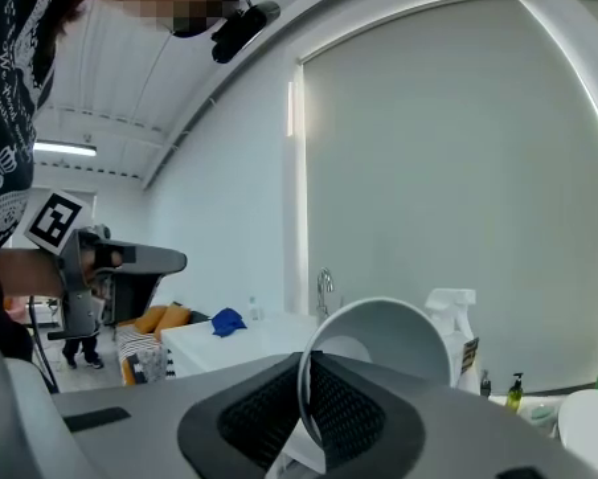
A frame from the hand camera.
- How far from the camera would you say the white paper cup located at (x=383, y=339) is, in cm?
- 11.4 centimetres
- Camera-to-point (x=175, y=310) range, in cm?
- 168.3 centimetres
- Please report the distance between the lens and point (x=334, y=257). [cm]
- 99.7 centimetres
